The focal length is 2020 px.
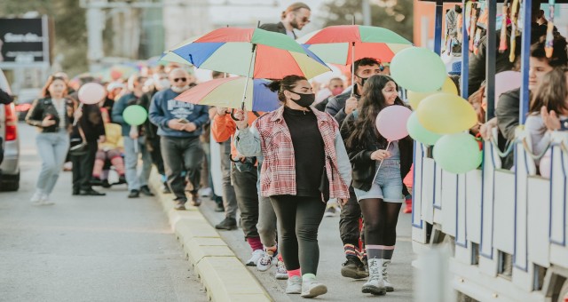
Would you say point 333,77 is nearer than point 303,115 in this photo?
No

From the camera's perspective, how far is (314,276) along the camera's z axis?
14725mm

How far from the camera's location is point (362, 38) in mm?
16778

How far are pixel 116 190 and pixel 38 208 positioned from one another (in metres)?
6.13

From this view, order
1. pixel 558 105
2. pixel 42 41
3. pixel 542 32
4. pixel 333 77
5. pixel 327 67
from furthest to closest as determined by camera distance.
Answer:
1. pixel 42 41
2. pixel 333 77
3. pixel 327 67
4. pixel 542 32
5. pixel 558 105

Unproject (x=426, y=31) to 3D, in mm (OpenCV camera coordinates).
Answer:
(3472, -2909, 49253)

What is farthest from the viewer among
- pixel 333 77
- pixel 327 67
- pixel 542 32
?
pixel 333 77

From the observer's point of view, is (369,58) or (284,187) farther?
(369,58)

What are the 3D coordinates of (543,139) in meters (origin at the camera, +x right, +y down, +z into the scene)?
(1.37, -0.06, 10.69)

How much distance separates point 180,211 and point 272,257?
24.5 ft

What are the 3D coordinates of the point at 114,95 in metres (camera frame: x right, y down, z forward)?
(-3.08, -1.00, 36.61)

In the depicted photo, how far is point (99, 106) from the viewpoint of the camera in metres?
34.4

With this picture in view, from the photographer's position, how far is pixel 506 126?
11.6 meters

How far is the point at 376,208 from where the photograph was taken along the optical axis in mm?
15611

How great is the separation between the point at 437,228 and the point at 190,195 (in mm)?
14490

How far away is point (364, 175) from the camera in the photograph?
15640mm

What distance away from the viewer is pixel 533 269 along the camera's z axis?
35.0 ft

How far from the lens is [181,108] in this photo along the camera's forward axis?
2640 cm

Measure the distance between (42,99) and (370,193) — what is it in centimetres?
1414

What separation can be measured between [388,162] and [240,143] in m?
1.74

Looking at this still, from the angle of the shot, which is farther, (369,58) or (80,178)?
(80,178)

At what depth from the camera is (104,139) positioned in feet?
111

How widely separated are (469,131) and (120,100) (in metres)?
19.0
